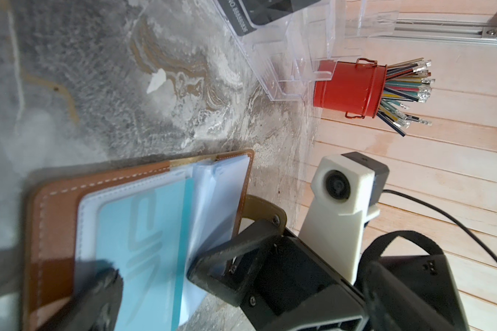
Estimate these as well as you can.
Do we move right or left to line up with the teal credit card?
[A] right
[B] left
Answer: [B]
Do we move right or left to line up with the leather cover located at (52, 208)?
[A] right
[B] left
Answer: [B]
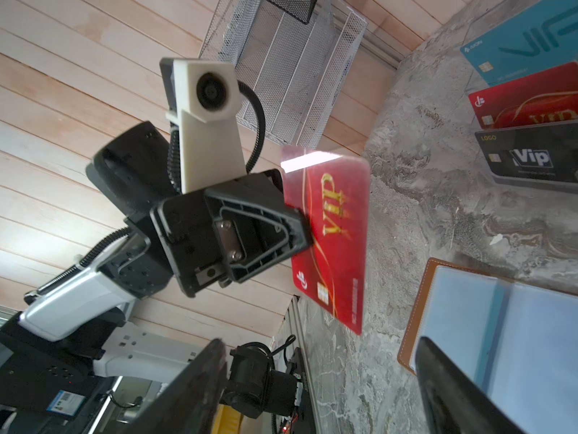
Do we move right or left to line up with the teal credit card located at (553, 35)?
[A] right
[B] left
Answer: [A]
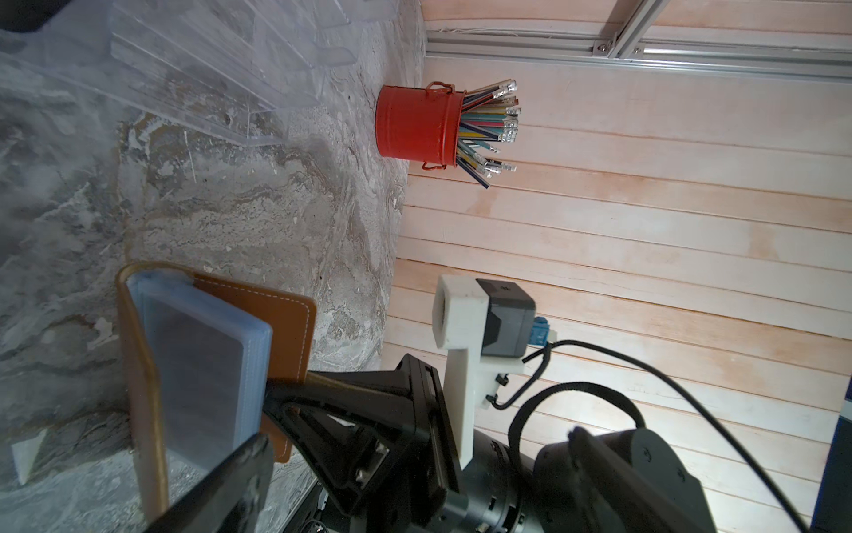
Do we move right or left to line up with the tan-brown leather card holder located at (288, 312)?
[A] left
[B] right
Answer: [A]
